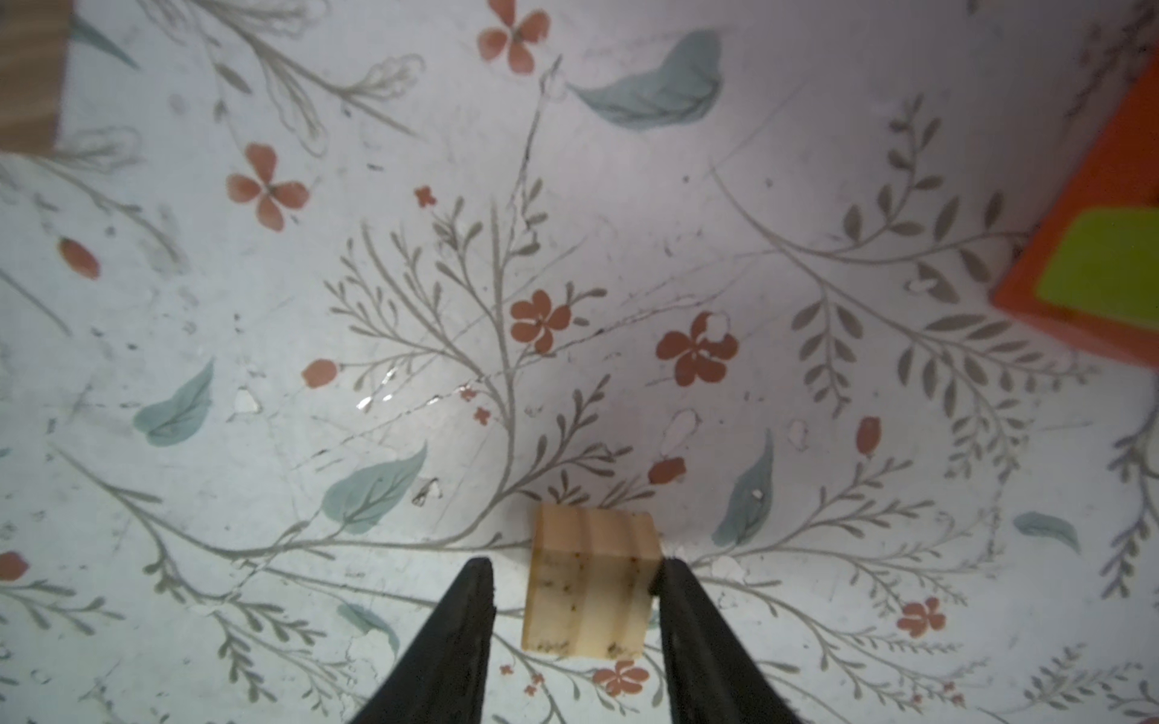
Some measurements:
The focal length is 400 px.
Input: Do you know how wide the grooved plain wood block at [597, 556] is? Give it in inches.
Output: 1.1 inches
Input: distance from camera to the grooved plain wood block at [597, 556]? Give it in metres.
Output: 0.090 metres
